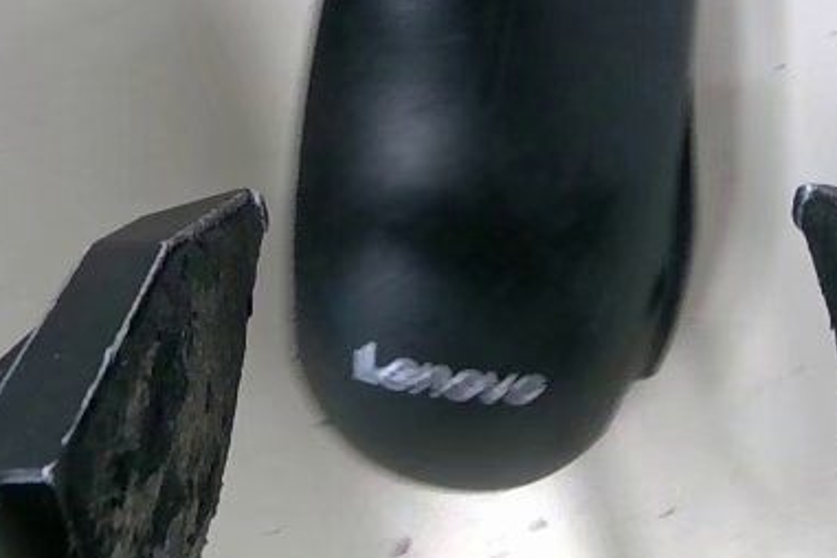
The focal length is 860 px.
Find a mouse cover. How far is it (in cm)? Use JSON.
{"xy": [497, 115], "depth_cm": 11.9}
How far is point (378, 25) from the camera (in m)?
0.127
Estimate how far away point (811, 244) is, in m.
0.101
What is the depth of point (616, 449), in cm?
14.1
